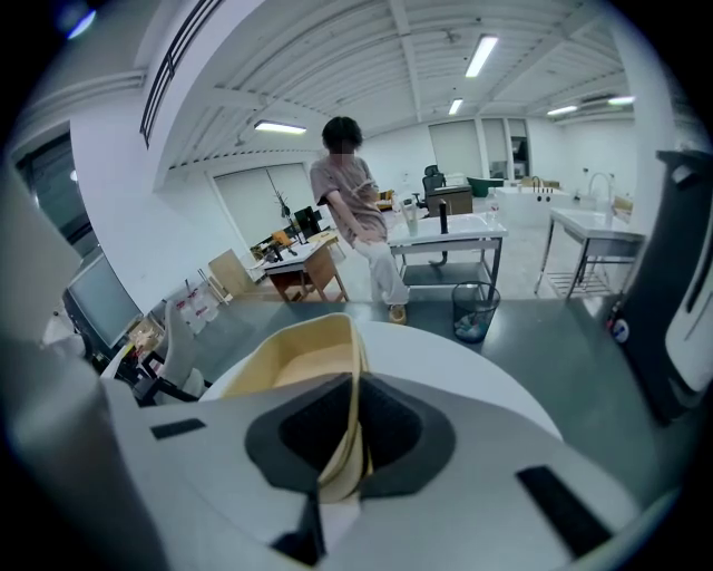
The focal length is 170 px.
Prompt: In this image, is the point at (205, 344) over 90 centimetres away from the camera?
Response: Yep

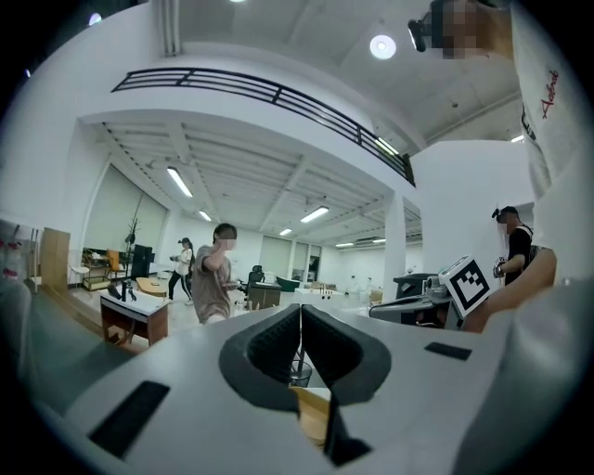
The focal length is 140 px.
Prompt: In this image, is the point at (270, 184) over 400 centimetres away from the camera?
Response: Nope

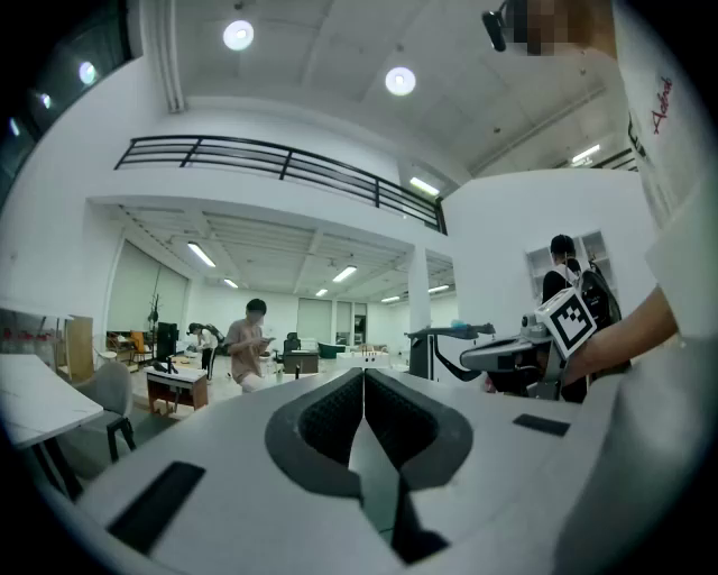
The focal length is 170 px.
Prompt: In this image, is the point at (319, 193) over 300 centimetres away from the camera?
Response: Nope

